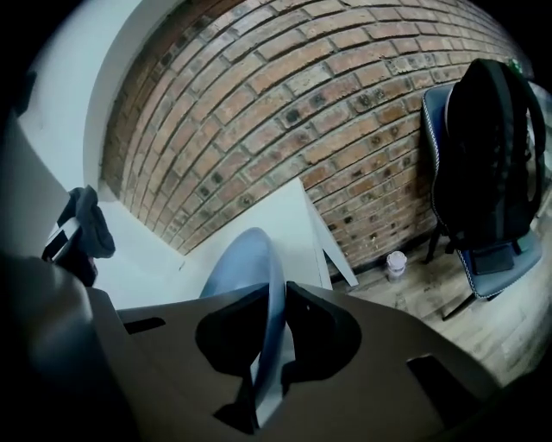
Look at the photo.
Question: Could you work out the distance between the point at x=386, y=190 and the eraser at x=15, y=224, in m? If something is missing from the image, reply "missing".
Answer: missing

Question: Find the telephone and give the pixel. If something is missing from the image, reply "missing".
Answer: missing

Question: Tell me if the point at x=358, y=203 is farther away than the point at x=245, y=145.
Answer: Yes

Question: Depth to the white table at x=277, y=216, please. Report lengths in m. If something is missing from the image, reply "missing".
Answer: 0.325 m

